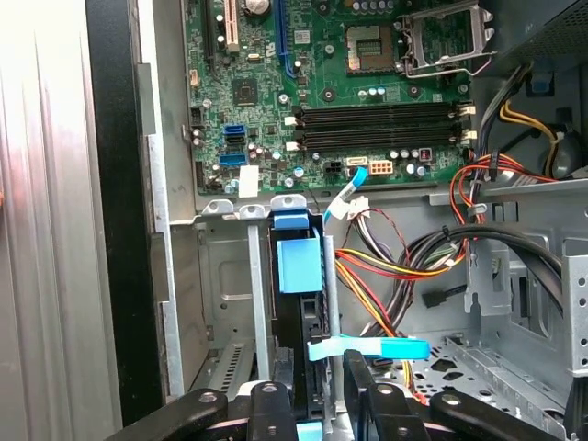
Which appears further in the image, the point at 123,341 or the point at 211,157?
the point at 211,157

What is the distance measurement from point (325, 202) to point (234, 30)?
162 millimetres

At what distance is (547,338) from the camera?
242 mm

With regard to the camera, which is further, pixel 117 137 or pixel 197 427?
pixel 117 137

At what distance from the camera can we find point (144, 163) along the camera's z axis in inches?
6.25

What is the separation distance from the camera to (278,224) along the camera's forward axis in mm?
170

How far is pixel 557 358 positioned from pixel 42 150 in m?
0.436

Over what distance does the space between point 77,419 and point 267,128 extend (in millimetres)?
321

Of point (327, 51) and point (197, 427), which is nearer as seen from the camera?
point (197, 427)

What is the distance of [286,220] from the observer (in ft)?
0.555

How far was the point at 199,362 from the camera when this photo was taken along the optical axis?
275 millimetres

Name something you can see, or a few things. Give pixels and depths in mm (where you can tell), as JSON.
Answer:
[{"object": "disk", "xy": [299, 266], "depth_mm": 176}, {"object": "flat blue data cable", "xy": [367, 347]}]

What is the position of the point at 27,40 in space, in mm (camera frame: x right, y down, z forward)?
(-236, -163, 318)

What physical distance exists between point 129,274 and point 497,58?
0.311 meters

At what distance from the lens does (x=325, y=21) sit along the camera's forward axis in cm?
31.0

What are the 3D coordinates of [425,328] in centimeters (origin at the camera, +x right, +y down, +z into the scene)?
(12.3, 9.6, 33.8)

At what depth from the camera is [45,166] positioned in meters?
0.325

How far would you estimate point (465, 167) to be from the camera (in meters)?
0.295
